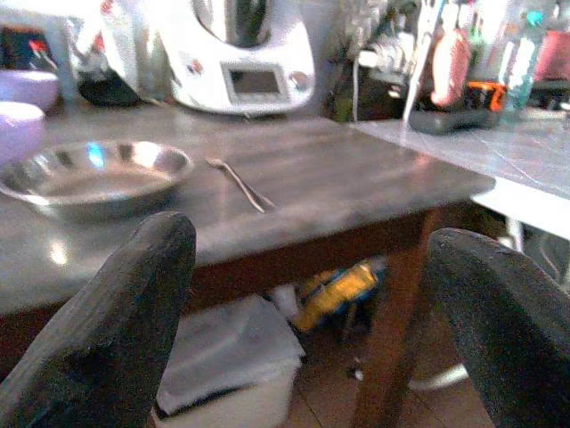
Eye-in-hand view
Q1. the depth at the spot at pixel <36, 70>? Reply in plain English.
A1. 627 millimetres.

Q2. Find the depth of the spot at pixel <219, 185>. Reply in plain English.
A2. About 374 millimetres from the camera.

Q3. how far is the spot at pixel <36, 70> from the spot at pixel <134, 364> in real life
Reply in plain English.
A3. Roughly 751 millimetres.

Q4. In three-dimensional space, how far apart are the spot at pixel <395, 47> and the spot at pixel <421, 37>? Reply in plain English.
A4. Estimated: 92 millimetres.

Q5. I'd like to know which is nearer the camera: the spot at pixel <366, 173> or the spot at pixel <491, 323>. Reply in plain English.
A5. The closer one is the spot at pixel <491, 323>.

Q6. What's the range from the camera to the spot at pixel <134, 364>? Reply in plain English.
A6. It's roughly 65 millimetres from the lens.

